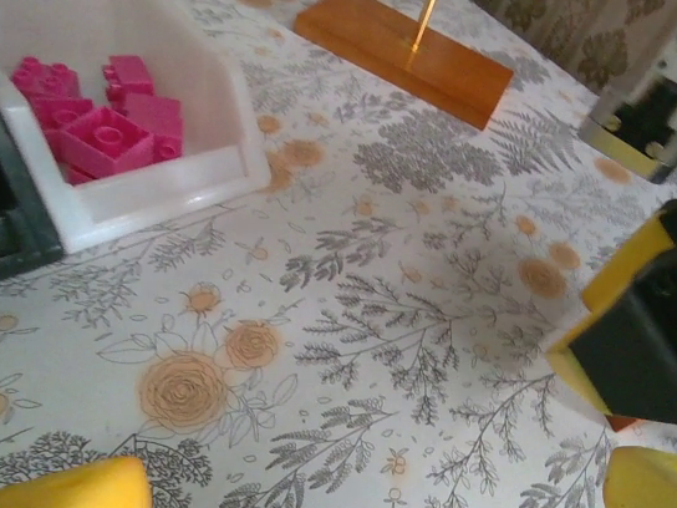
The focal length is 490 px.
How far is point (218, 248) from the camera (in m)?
0.290
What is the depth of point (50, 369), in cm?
22.1
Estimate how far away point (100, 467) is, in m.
0.085
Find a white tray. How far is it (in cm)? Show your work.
Location: (222, 164)
Edge pixels: (10, 129), (227, 55)
Size in the image = sqrt((227 - 10)^2 + (129 - 55)^2) = 229 px
Real size: about 11.7 cm
Distance from the camera = focal length * real size / size in the image = 490 * 11.7 / 229 = 25.0 cm
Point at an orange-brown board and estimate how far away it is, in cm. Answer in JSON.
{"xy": [366, 31], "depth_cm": 48.6}
